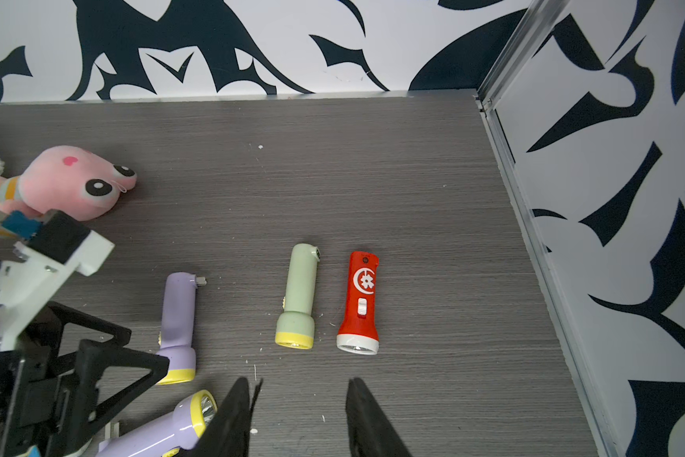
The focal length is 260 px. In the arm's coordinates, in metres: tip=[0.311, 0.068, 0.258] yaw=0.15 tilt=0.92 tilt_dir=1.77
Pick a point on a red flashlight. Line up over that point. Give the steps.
Red flashlight: pixel (356, 337)
Where the gripper would land: (318, 380)
Error right in the image ≈ 0.042 m
Error up in the image ≈ 0.040 m
Image right, in the arm's axes = (cos(yaw), sin(yaw)) = (cos(0.15), sin(0.15)) = (0.989, 0.149)
Image up, in the arm's axes = (-sin(yaw), cos(yaw)) = (-0.149, 0.989)
Move = error right · image right + error up · image up = 0.042 · (0.989, 0.149) + 0.040 · (-0.149, 0.989) = (0.036, 0.046) m
Target = tip + move = (0.311, 0.068) + (0.036, 0.046) = (0.347, 0.114) m
Length of the move = √(0.036² + 0.046²) = 0.058 m
Lined up already (within 0.02 m)? 0.058 ≥ 0.02, so no
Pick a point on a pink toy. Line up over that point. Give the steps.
Pink toy: pixel (70, 181)
Where the gripper would land: (318, 380)
Error right in the image ≈ -0.313 m
Error up in the image ≈ 0.212 m
Image right, in the arm's axes = (cos(yaw), sin(yaw)) = (cos(0.15), sin(0.15)) = (0.989, 0.149)
Image up, in the arm's axes = (-sin(yaw), cos(yaw)) = (-0.149, 0.989)
Move = error right · image right + error up · image up = -0.313 · (0.989, 0.149) + 0.212 · (-0.149, 0.989) = (-0.341, 0.163) m
Target = tip + move = (0.311, 0.068) + (-0.341, 0.163) = (-0.030, 0.231) m
Length of the move = √((-0.341)² + 0.163²) = 0.378 m
Lined up already (within 0.02 m)? 0.378 ≥ 0.02, so no
